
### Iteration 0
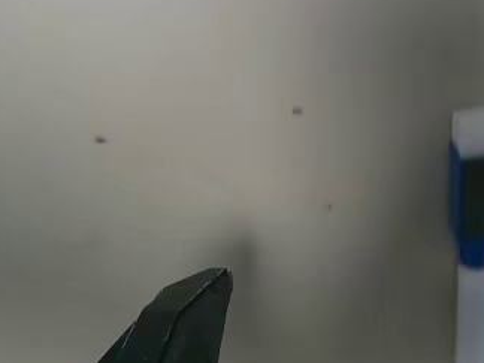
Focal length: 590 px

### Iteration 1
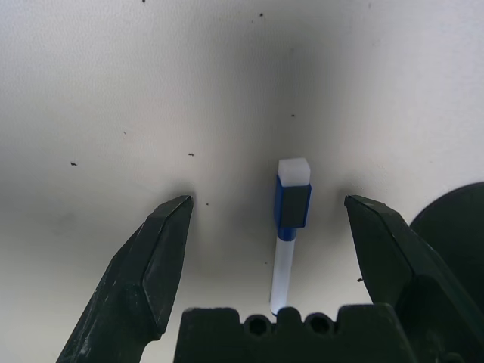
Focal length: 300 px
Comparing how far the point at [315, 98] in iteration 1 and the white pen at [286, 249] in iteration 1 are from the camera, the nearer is the point at [315, 98] in iteration 1.
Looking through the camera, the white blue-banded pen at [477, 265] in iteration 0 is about 14.2 cm away.
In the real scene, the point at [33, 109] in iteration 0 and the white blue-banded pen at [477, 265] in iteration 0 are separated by 10.9 cm, point to point.
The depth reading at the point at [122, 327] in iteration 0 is 16.3 cm.
